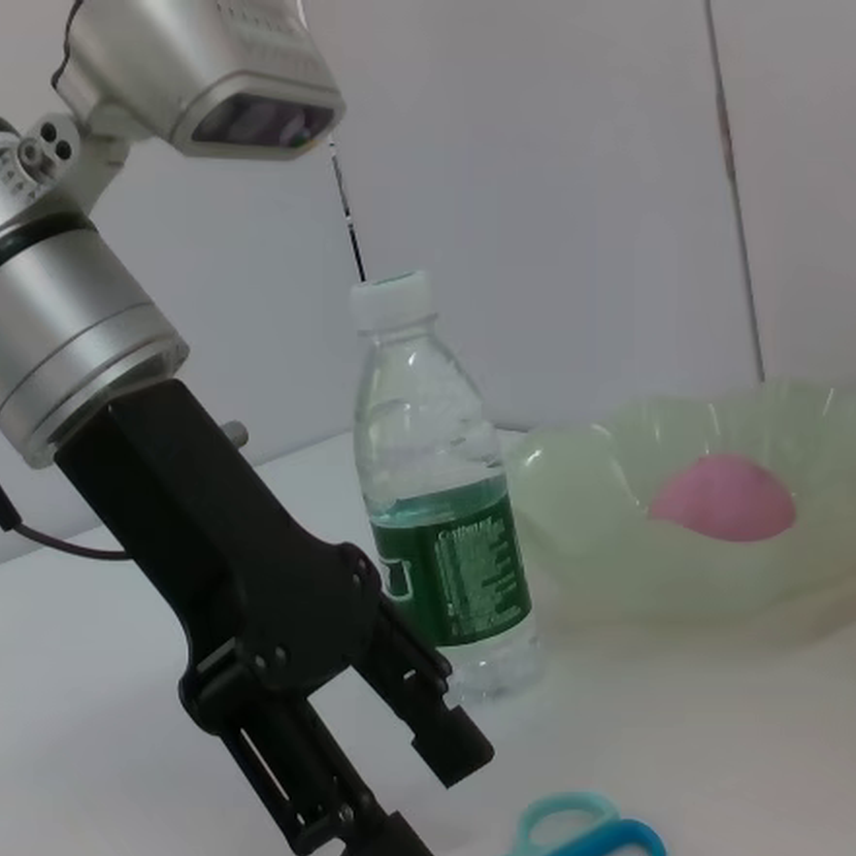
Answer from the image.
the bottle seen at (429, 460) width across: 5.8 cm
